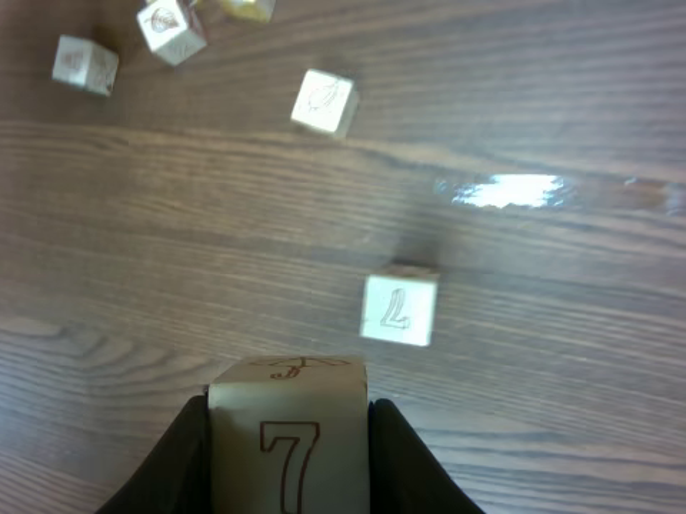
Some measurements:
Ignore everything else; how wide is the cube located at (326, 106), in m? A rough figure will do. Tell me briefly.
The cube located at (326, 106) is approximately 0.03 m in width.
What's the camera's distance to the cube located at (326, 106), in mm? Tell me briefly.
The cube located at (326, 106) has a depth from the camera of 276 mm.
